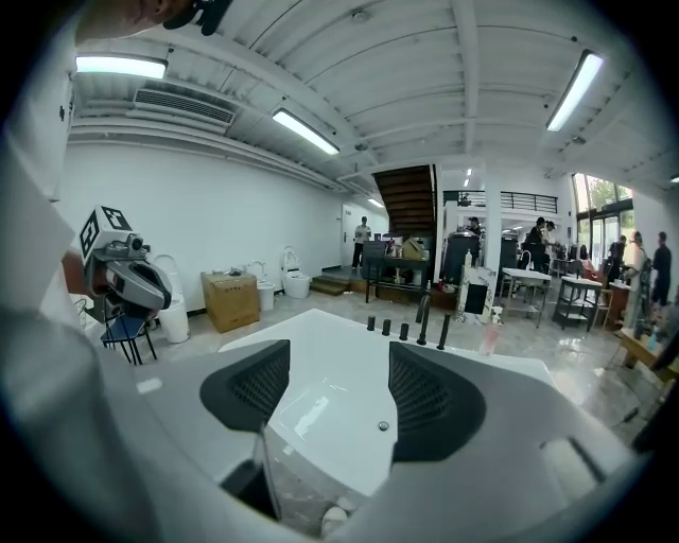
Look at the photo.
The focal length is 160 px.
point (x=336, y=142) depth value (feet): 7.9
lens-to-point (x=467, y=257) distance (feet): 7.1
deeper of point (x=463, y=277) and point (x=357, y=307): point (x=357, y=307)
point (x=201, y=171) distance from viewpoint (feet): 5.8
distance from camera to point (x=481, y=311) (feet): 5.9
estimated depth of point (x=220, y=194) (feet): 6.9
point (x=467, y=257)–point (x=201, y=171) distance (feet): 14.3
